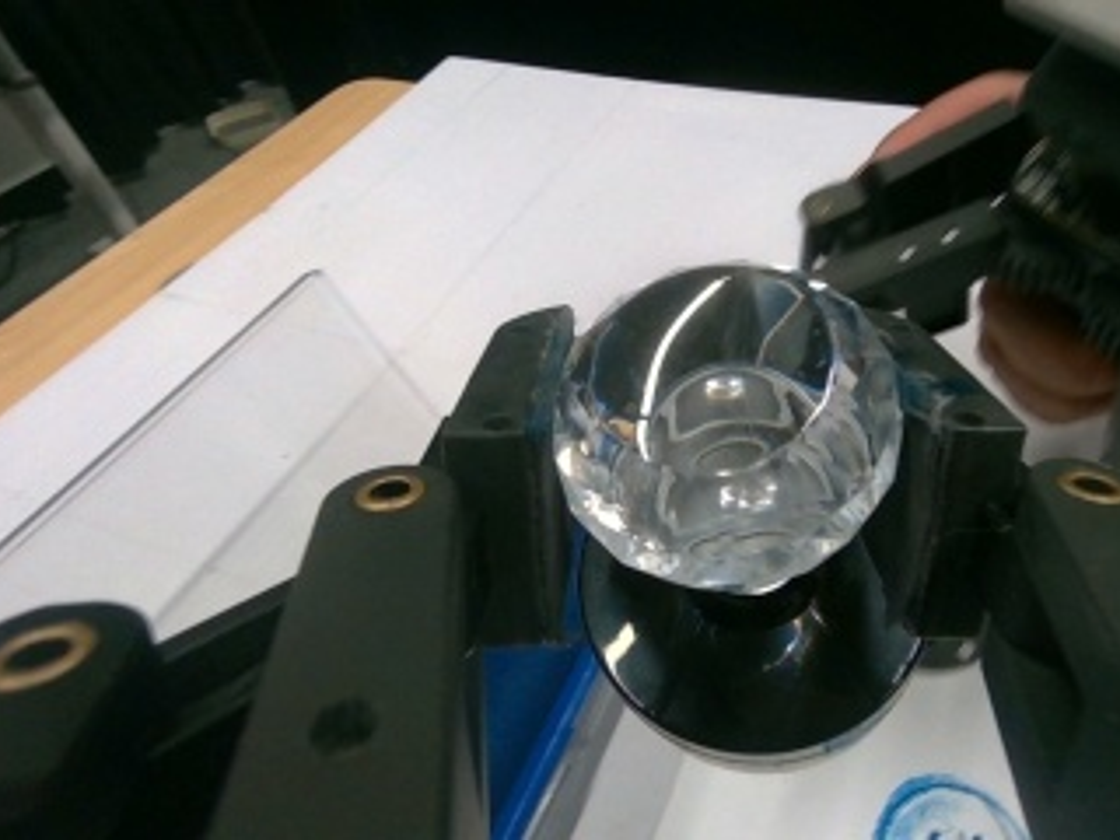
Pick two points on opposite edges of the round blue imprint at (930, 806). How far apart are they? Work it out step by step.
True size ≈ 3.1 cm
Edge pixels: (887, 806), (1002, 806)
Size in the image = 1002 - 887 = 115 px
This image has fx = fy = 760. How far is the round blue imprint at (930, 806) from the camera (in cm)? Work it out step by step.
Depth = focal length · true size / size in the image = 760 · 3.1 / 115 = 20.5 cm
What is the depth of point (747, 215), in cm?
40.0
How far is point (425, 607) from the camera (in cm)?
6.2
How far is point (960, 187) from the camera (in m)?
0.184
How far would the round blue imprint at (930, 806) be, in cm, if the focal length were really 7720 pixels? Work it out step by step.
Depth = focal length · true size / size in the image = 7720 · 3.1 / 115 = 208.1 cm
